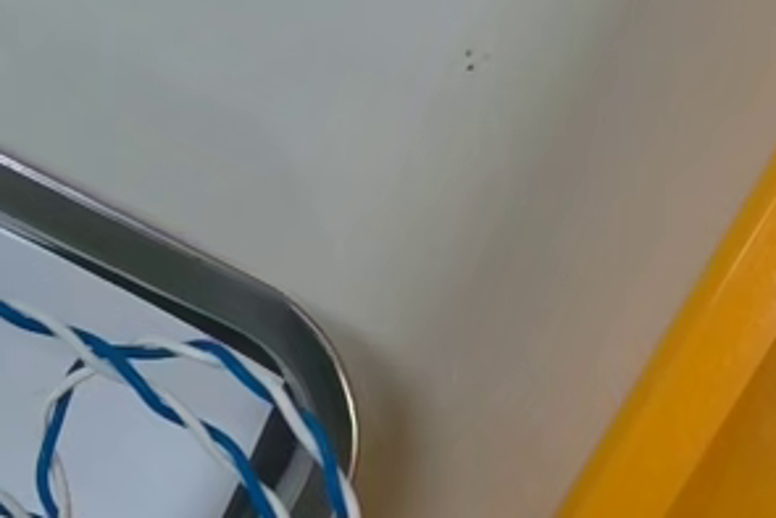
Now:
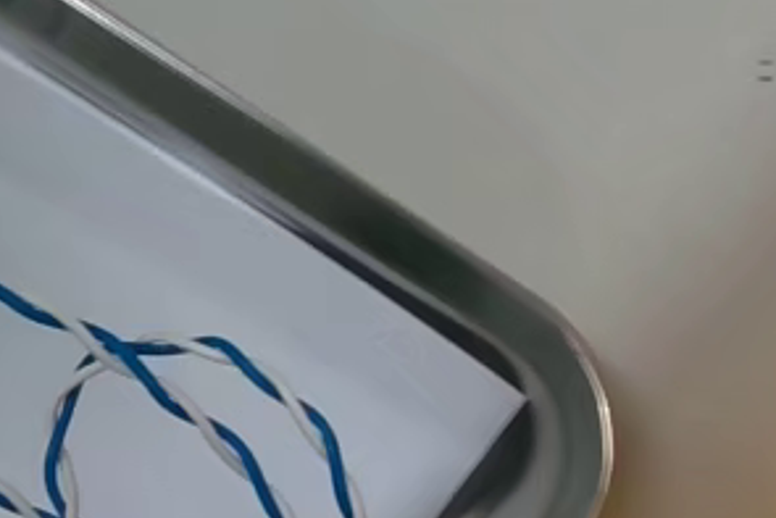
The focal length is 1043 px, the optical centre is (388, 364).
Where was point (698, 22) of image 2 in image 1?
[401, 25]
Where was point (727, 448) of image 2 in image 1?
[492, 408]
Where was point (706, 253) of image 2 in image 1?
[443, 232]
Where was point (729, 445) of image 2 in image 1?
[494, 406]
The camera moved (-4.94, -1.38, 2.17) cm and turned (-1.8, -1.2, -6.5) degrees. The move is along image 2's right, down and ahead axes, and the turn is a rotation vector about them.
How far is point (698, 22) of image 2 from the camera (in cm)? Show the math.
Match in image 1: (401, 25)
Lens distortion: small
With the camera's turn undone = (401, 25) rotated by (1.8, 1.2, 6.5) degrees = (464, -7)
Shift in x = 464 - 698 = -234 px
Pixels from centre = 464 - 388 = 76 px
Depth = (focal length * move right - pixels from centre * move ahead) / shift = (1043 * (-4.94) - 76 * 2.17) / (-234) = (-5152.42 - 164.92) / (-234) = -5317.34 / (-234) = 22.7 cm
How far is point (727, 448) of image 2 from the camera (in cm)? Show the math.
Match in image 1: (492, 408)
Lens distortion: small
With the camera's turn undone = (492, 408) rotated by (1.8, 1.2, 6.5) degrees = (510, 388)
Shift in x = 510 - 727 = -217 px
Pixels from centre = 510 - 388 = 122 px
Depth = (focal length * move right - pixels from centre * move ahead) / shift = (1043 * (-4.94) - 122 * 2.17) / (-217) = (-5152.42 - 264.74) / (-217) = -5417.16 / (-217) = 25.0 cm
